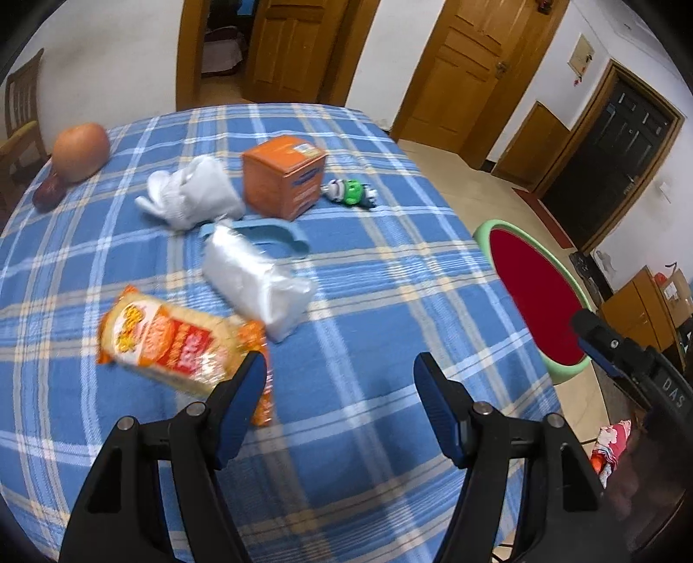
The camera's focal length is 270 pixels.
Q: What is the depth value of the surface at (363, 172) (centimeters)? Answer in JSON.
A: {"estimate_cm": 26.4}
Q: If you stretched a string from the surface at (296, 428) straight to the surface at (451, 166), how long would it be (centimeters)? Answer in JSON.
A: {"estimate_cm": 214.0}
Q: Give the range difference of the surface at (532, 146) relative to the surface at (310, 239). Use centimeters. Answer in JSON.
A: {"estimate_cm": 159.0}
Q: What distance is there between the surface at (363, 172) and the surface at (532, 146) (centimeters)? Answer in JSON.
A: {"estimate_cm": 262.3}
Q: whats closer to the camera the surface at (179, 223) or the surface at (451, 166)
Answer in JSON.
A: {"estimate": "surface at (179, 223)"}
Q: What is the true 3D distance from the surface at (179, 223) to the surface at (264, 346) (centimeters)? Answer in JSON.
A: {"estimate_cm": 10.6}
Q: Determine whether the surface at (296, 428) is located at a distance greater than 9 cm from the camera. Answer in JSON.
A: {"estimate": true}
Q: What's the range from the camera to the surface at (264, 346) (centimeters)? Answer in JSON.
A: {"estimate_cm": 12.6}
